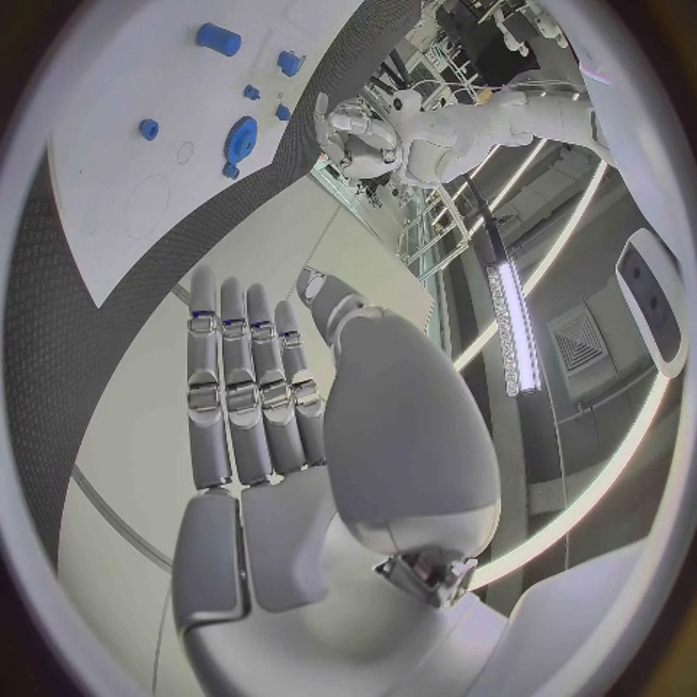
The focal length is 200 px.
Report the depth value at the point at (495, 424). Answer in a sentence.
I'd say 1.88m.

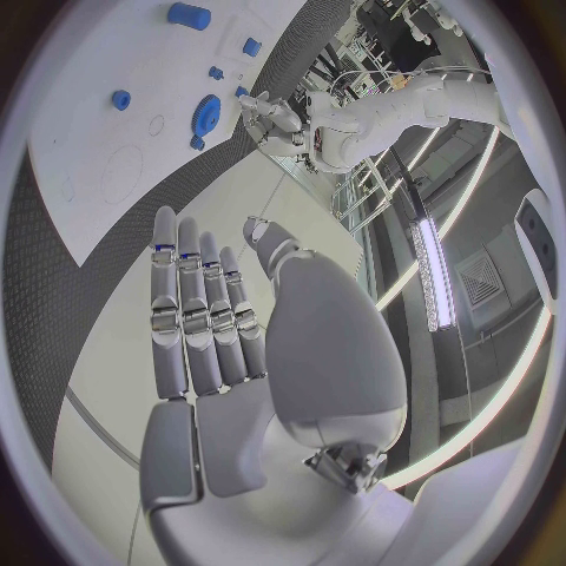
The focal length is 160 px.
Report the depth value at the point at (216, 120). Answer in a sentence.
I'd say 0.21m.

